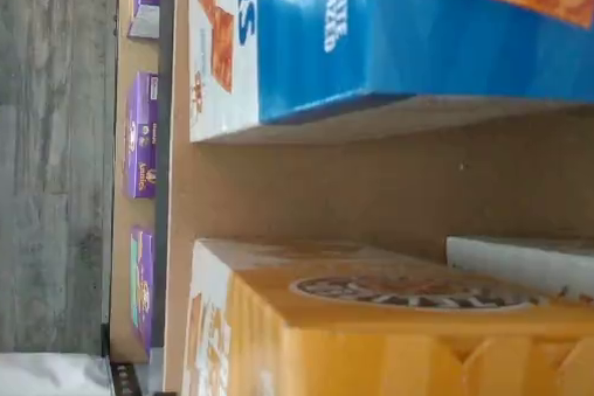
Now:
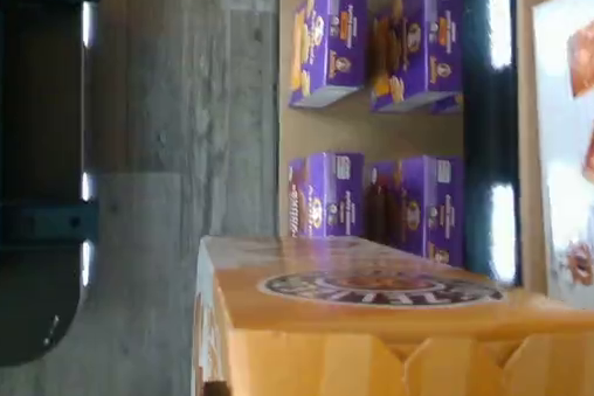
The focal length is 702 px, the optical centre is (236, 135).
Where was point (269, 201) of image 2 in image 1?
[111, 136]
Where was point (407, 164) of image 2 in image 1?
hidden
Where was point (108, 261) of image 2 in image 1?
out of view
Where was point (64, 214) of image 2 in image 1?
out of view
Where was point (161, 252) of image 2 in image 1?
out of view
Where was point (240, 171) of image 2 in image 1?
[81, 105]
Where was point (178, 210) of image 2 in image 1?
[13, 145]
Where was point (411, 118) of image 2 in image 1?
hidden
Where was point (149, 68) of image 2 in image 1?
out of view
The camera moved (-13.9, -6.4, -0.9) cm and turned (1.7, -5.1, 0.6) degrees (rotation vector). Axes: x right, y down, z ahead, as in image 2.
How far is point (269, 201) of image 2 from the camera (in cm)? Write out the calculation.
In image 1: (111, 136)
Lens distortion: small
Corrected for the turn = (111, 136) rotated by (-1.7, 5.1, -0.6) degrees = (175, 158)
Shift in x = 175 − 269 = -94 px
Pixels from centre = 175 − 236 = -61 px
Depth = (focal length × move right − pixels from centre × move ahead) ÷ shift = (702 × (-13.9) − (-61) × (-0.9)) ÷ (-94) = (-9757.8 − 54.9) ÷ (-94) = -9812.7 ÷ (-94) = 104.4 cm
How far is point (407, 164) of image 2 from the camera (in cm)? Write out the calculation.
In image 1: hidden, so can't triangulate
Depth by eye ≈ 85.3 cm
